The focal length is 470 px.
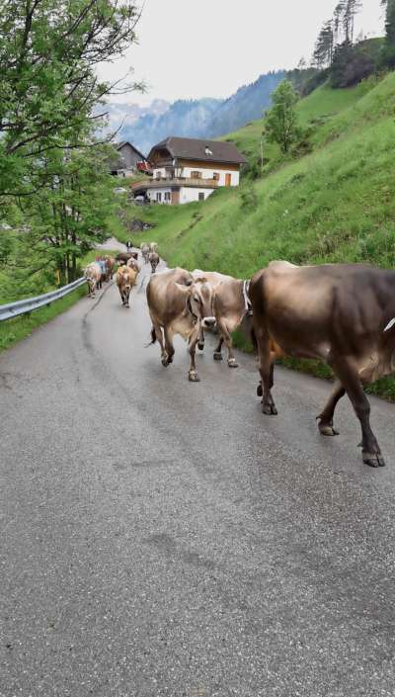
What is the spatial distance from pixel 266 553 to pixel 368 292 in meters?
3.18

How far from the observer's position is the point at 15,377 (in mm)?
8398

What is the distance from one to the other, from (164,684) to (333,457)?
3290mm

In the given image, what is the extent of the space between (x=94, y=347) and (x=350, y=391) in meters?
7.46

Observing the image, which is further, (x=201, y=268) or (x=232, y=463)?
(x=201, y=268)

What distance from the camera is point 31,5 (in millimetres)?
9141

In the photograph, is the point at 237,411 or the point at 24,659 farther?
the point at 237,411

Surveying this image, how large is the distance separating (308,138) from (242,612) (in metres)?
37.9

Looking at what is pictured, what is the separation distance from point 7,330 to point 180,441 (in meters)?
8.94

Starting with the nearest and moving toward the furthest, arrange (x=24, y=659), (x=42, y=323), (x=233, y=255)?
(x=24, y=659) → (x=42, y=323) → (x=233, y=255)

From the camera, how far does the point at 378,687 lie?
92.6 inches

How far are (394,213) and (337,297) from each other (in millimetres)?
8559

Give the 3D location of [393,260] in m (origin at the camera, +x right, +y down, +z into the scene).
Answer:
(4.12, -1.85, 9.86)

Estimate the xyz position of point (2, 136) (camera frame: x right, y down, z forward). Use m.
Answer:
(-4.32, -4.68, 10.38)

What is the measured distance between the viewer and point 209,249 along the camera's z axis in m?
23.1

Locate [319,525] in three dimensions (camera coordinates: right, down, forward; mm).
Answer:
(993, 1440, 3818)

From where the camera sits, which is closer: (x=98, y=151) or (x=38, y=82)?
(x=38, y=82)

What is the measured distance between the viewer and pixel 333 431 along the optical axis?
5.79 meters

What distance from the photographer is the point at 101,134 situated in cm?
1605

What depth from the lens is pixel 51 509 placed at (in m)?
3.97

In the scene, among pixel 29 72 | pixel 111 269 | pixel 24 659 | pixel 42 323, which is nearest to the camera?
pixel 24 659

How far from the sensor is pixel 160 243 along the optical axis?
52.8 m

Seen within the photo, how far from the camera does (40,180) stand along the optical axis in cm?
1245
